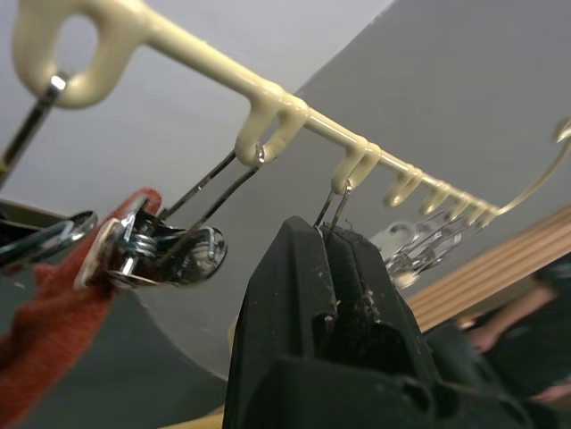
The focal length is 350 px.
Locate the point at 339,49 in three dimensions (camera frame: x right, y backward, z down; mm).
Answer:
(140, -870, -412)

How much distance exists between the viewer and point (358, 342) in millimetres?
65

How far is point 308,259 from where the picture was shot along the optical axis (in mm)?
72

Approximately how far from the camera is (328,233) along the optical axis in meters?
0.089

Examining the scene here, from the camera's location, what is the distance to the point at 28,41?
0.069 meters

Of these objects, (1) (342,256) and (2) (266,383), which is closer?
(2) (266,383)

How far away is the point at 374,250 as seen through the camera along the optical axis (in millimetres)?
81

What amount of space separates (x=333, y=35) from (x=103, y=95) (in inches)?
33.98

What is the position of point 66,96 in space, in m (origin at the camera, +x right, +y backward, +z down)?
(-0.048, -0.077, -0.026)

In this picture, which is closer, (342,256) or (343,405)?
(343,405)

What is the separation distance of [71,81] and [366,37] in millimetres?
864

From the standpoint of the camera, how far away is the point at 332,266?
0.077 m

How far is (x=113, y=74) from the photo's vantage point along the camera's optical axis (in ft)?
0.256

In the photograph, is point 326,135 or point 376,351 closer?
point 376,351

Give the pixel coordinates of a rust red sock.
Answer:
[53, 313]

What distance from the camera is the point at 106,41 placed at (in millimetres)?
73
